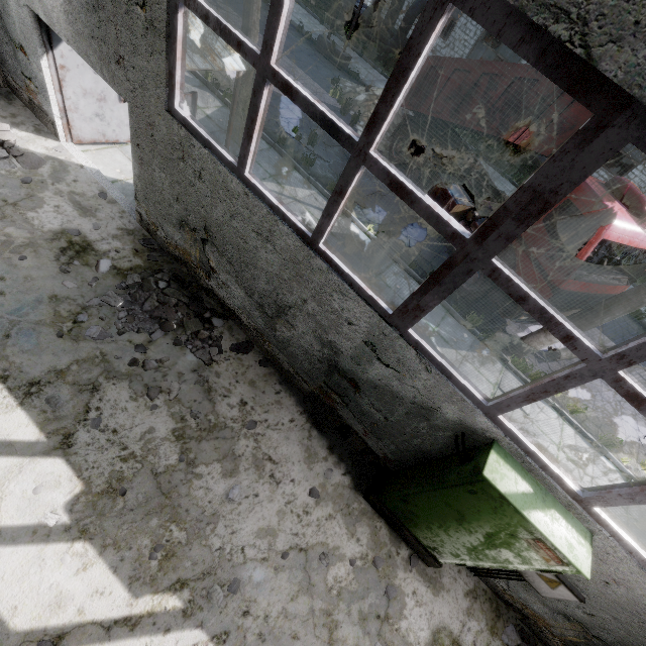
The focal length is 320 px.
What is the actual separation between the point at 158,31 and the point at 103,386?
444 cm

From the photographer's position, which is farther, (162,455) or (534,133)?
(534,133)

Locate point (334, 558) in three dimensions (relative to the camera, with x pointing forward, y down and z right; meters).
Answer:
(4.57, 3.34, 0.16)

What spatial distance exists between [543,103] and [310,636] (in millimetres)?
10833

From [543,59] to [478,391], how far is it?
2.87 metres

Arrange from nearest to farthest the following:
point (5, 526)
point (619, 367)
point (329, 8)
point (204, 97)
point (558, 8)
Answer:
point (558, 8) < point (619, 367) < point (5, 526) < point (204, 97) < point (329, 8)

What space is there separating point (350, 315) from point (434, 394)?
1.36 metres

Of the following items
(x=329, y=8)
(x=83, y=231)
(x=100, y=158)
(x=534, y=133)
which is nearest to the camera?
(x=83, y=231)

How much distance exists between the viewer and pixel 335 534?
4742mm

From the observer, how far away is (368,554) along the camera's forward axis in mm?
4777

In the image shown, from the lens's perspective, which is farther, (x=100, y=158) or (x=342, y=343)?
(x=100, y=158)

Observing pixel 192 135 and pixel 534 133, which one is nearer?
pixel 192 135

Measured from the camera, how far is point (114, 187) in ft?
21.2

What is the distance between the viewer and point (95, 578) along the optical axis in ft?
11.7

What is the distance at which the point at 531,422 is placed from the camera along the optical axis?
25.6 ft

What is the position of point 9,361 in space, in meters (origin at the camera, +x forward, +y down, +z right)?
(4.29, 0.52, -4.17)

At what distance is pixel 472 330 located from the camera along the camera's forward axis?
28.3ft

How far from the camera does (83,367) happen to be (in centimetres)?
459

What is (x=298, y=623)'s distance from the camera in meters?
4.05

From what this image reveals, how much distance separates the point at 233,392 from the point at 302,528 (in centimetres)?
224

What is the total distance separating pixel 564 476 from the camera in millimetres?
3395

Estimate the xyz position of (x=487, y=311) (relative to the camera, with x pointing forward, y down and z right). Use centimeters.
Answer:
(955, -34, 485)

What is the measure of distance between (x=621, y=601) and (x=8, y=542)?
22.3 ft
